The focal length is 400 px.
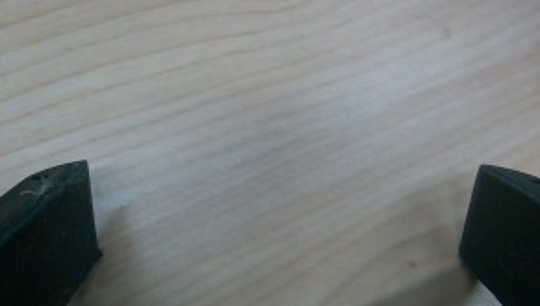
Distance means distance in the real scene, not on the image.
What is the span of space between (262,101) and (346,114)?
0.024 m

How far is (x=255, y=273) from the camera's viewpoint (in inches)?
3.73

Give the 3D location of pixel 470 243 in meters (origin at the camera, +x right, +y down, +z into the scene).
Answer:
(0.046, 0.021, 0.095)

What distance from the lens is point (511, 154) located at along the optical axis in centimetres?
11.4

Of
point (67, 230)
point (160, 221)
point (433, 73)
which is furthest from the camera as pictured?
point (433, 73)

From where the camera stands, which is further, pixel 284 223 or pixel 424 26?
pixel 424 26

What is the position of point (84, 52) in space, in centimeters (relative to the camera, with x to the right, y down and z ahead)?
(-5.6, -3.0, 11.9)

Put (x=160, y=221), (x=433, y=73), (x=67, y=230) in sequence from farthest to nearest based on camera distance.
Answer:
(x=433, y=73) > (x=160, y=221) > (x=67, y=230)

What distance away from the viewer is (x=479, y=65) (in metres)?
0.126

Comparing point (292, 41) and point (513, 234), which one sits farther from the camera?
point (292, 41)

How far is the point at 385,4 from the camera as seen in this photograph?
0.135 metres

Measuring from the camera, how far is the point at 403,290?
0.096 metres

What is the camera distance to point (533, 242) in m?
0.073

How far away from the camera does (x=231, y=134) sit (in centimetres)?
11.0

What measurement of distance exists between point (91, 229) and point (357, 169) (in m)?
0.067

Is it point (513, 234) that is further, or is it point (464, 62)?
point (464, 62)

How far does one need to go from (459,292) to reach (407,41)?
0.244 feet

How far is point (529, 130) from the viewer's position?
0.386 feet

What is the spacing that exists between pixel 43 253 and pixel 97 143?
4.5 cm

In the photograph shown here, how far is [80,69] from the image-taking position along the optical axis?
0.382 ft

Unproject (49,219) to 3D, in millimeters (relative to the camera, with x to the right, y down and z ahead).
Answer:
(-40, 12, 69)
